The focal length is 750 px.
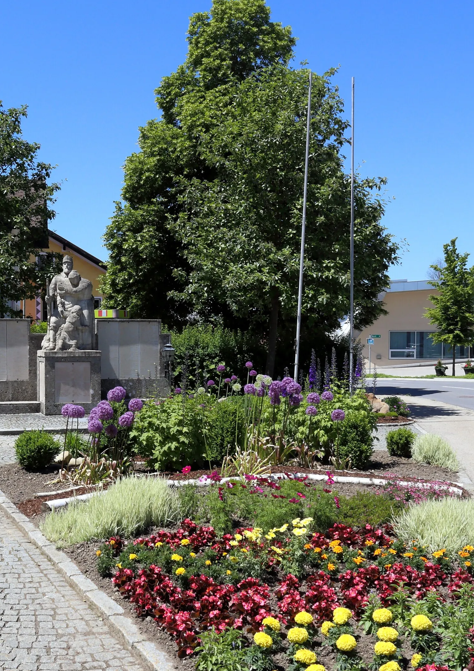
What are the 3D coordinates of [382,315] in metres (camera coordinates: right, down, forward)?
(11.37, -1.57, 59.10)

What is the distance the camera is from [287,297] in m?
20.5

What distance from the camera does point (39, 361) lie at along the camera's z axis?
17728 millimetres

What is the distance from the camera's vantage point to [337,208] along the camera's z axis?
68.2 feet

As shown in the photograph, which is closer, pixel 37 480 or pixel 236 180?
pixel 37 480

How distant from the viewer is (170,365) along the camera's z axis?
18.8 meters

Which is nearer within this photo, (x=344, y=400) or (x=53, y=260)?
(x=344, y=400)

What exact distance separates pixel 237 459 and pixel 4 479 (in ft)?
10.7

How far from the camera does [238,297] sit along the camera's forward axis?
20.9 meters

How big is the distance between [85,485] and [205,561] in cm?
364

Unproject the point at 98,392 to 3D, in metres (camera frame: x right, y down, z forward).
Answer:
(-3.26, 1.34, 17.66)

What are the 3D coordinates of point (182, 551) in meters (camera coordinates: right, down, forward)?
(-0.45, 1.78, 6.24)

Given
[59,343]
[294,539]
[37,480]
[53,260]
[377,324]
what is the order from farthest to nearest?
1. [377,324]
2. [53,260]
3. [59,343]
4. [37,480]
5. [294,539]

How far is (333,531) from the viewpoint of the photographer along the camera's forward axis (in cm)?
694

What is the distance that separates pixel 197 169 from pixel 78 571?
71.1 feet

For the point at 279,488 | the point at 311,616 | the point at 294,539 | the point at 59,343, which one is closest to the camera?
the point at 311,616

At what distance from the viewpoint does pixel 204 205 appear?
2371cm

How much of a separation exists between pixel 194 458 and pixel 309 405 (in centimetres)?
183

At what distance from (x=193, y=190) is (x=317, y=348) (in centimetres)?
665

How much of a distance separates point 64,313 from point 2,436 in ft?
12.2

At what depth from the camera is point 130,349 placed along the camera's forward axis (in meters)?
18.7

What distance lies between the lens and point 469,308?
45.8 m

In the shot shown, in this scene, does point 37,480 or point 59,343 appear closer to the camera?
point 37,480
